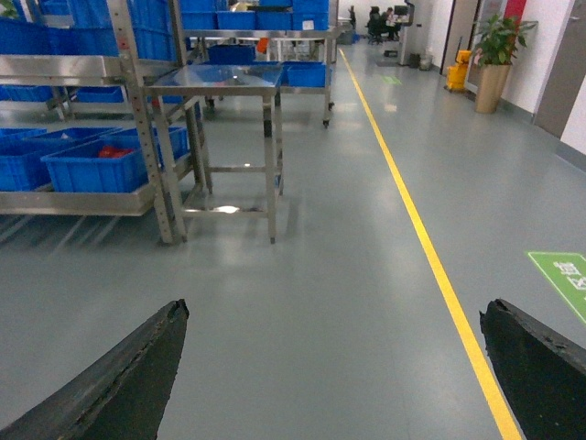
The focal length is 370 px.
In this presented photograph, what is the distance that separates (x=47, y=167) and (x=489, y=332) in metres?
1.872

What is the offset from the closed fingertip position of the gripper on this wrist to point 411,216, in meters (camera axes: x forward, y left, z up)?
(2.071, -0.655, 0.088)

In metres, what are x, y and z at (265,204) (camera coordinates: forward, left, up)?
(2.294, 0.210, 0.142)

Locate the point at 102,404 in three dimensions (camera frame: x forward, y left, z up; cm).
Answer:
(6.3, 3.4, -3.0)

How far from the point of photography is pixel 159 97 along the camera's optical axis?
1537 millimetres

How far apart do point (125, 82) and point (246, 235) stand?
0.912 m

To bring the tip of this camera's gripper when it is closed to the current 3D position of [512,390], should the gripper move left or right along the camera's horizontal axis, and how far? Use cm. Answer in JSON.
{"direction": "right", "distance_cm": 4.3}

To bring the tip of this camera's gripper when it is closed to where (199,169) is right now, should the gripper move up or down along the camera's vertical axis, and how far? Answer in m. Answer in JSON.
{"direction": "up", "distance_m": 0.394}

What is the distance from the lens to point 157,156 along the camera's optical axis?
165.6 cm

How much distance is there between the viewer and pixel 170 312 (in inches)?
3.54

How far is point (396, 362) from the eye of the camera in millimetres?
1277

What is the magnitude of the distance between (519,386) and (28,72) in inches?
67.24

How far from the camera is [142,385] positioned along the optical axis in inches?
2.95

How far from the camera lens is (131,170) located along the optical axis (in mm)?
1641

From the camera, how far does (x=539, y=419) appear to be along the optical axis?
0.082 metres

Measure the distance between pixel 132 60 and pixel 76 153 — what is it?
24.42 inches

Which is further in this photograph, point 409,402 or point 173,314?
point 409,402

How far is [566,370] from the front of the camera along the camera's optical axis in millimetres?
75

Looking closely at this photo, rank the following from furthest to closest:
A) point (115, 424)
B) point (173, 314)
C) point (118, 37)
point (118, 37) > point (173, 314) > point (115, 424)

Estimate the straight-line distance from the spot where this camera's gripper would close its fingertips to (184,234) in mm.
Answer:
1907

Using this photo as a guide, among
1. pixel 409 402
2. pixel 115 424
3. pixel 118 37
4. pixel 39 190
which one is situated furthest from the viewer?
pixel 39 190

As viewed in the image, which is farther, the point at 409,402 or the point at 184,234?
the point at 184,234

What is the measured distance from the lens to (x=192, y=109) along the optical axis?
2096 millimetres

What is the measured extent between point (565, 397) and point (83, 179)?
5.966 ft

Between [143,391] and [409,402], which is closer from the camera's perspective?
[143,391]

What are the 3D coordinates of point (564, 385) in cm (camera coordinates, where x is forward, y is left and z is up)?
(7.5, -5.4, -3.2)

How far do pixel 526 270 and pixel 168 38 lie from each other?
2.165 meters
